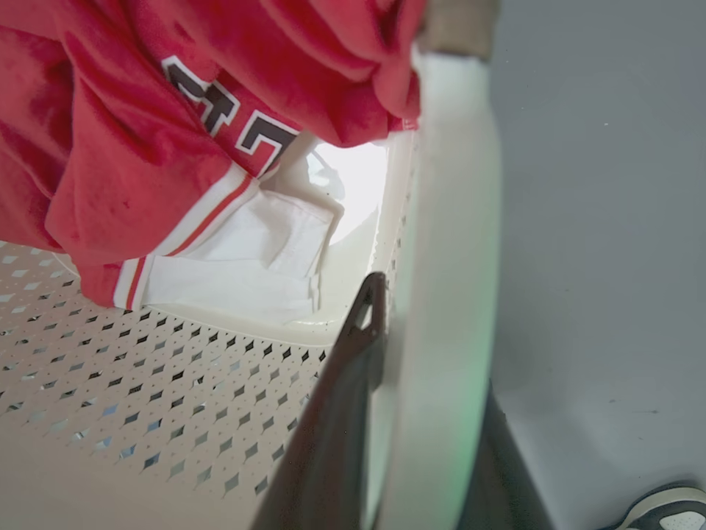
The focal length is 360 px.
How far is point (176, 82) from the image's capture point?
0.194 metres

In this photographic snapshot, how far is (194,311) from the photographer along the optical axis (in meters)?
0.286

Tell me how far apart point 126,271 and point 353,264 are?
0.163m

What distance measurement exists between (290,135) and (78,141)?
0.108 m

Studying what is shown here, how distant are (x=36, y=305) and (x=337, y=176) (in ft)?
0.772

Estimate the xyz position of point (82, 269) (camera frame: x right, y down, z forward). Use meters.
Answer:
(-0.191, 0.003, 0.276)

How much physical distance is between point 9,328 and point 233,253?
0.161 meters

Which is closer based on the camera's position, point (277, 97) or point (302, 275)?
point (277, 97)

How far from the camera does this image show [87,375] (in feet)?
0.808

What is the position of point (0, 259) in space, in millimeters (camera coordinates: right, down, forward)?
(-256, -4, 282)

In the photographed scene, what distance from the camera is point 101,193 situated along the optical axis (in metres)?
0.216

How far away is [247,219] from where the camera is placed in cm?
23.5

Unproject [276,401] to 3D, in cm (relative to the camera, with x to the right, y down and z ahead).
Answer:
(-4.9, 8.8, 24.2)

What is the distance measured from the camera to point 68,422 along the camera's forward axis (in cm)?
21.9

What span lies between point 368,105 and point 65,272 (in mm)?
273

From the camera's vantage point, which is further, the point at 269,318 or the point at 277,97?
the point at 269,318

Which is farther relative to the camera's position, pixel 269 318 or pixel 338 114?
pixel 269 318

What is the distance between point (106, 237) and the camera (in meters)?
0.234

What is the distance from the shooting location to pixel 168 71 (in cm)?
19.0

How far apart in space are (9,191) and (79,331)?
99 mm

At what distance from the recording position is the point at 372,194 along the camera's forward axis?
0.231 metres
